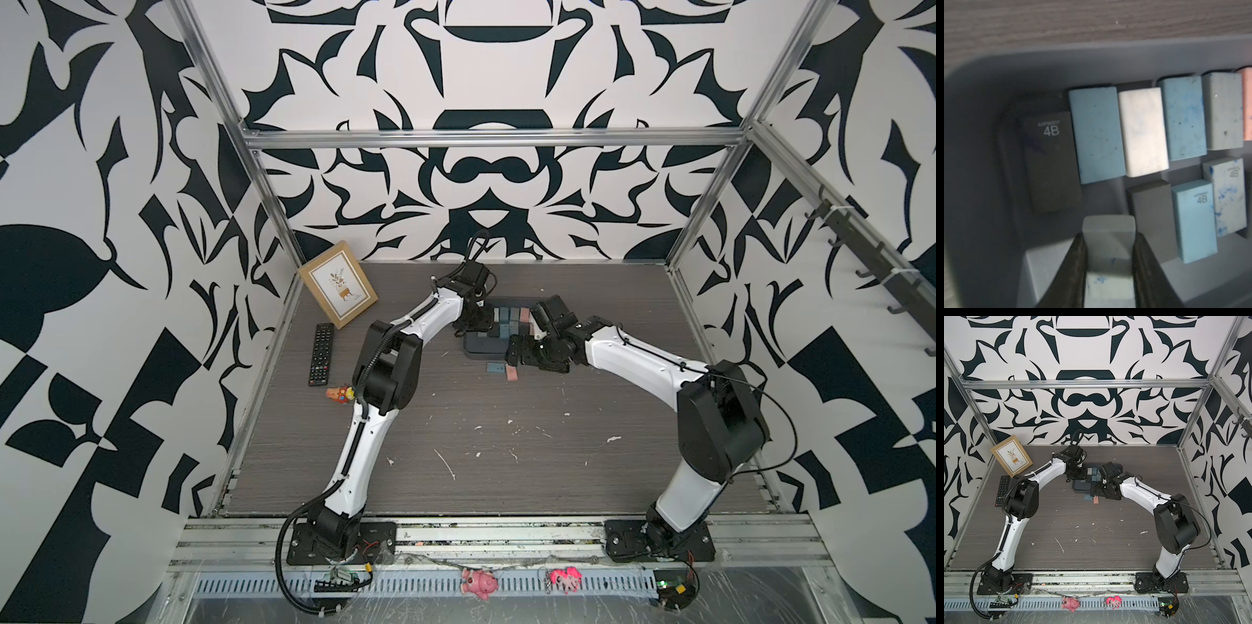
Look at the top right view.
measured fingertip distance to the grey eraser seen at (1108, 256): 1.4 centimeters
